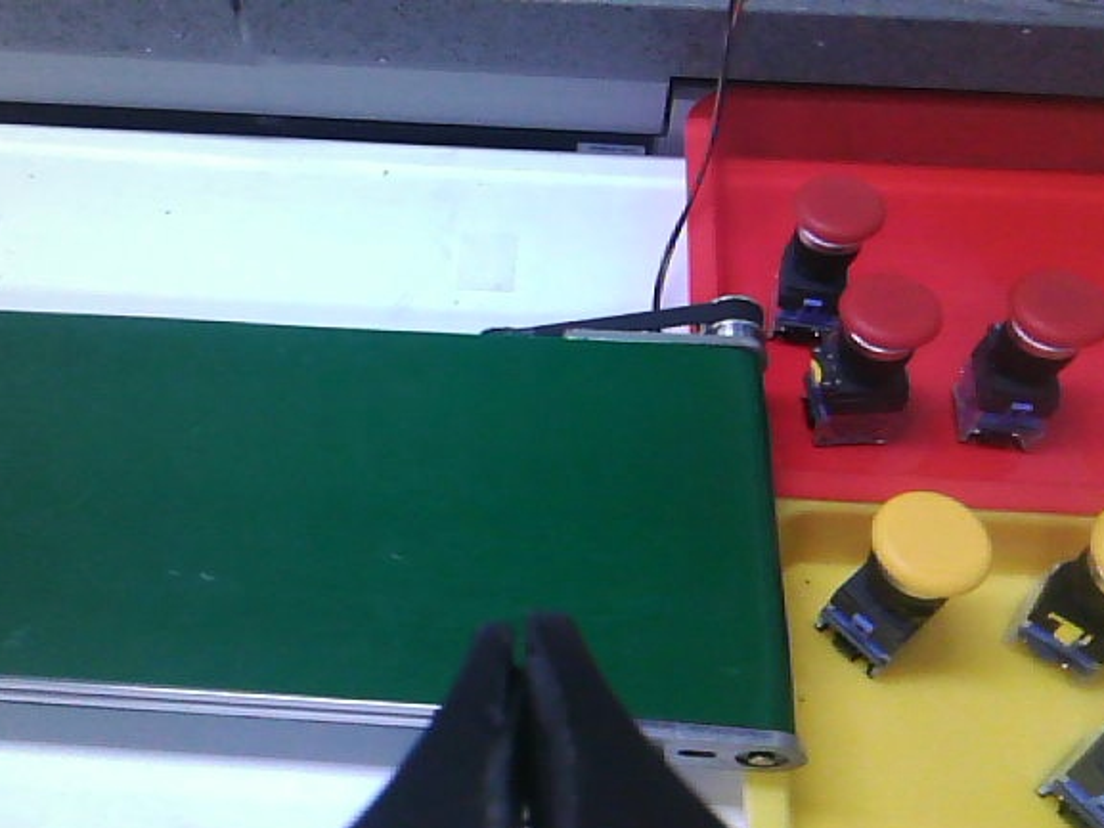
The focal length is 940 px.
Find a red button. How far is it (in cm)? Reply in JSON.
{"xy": [840, 209], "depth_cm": 39.5}
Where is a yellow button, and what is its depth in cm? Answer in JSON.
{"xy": [930, 544], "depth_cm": 30.9}
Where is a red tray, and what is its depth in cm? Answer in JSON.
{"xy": [1003, 186], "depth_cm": 50.8}
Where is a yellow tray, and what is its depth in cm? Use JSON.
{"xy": [913, 813], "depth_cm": 33.5}
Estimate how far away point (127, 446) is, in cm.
34.5
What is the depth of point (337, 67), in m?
0.505
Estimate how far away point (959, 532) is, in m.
0.310
